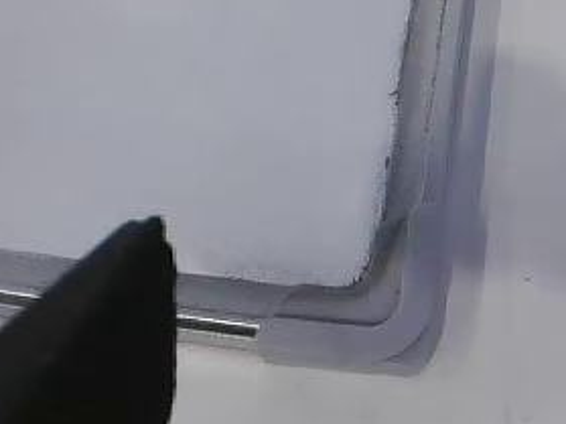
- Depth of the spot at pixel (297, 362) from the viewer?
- Approx. 29.5 cm
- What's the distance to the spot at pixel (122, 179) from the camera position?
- Approx. 32.2 cm
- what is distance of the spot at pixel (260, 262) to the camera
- Approx. 30.3 cm
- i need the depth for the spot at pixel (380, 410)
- Approx. 29.6 cm
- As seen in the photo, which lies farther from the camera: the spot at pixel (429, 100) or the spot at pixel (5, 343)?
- The spot at pixel (429, 100)
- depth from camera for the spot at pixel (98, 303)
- Approx. 10.1 cm
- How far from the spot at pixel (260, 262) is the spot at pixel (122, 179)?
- Approx. 5.3 cm
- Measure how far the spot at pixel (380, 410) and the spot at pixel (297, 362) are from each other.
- Approx. 2.8 cm
